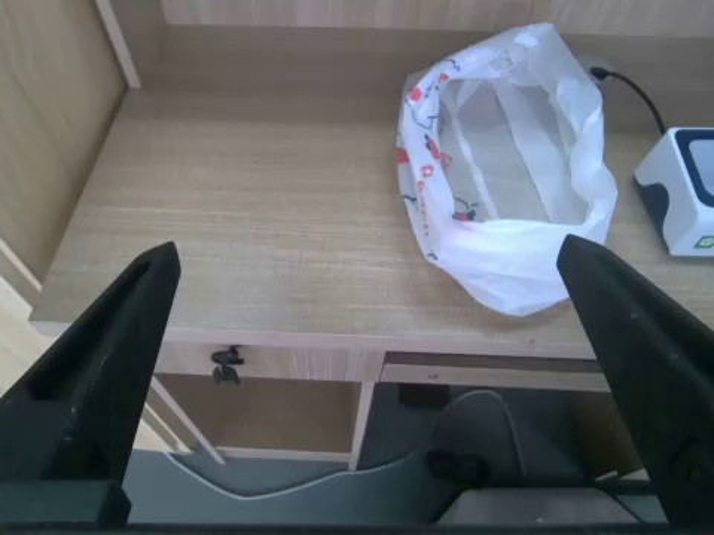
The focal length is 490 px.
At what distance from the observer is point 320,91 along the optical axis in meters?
0.615

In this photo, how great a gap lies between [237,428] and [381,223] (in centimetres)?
63.7

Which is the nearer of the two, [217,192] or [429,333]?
[429,333]

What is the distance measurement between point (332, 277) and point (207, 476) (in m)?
0.760

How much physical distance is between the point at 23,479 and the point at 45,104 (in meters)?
0.504

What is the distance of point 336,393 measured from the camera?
3.331 feet

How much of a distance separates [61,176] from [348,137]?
0.311 m

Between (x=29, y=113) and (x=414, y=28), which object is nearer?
(x=29, y=113)

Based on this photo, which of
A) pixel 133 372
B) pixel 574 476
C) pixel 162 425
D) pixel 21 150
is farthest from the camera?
pixel 574 476

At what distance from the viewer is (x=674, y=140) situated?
19.45 inches

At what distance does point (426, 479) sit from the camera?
103.4 centimetres

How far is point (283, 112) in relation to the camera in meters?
0.588

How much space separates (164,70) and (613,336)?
651 mm

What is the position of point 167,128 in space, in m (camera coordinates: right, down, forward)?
(-0.220, -0.161, 0.560)

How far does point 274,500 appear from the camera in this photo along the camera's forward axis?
3.256ft

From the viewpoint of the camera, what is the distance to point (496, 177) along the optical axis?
1.779ft

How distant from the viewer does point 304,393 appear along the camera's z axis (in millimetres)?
1017

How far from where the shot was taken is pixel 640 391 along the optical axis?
0.100 meters

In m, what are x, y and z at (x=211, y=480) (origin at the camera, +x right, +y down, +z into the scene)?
(-0.304, 0.449, 1.006)

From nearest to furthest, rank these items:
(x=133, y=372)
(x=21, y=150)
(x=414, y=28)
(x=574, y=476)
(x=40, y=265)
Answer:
(x=133, y=372)
(x=21, y=150)
(x=40, y=265)
(x=414, y=28)
(x=574, y=476)

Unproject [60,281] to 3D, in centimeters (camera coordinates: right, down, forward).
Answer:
(-27.3, 1.3, 43.4)

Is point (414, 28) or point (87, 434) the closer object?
point (87, 434)

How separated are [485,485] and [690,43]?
847 mm
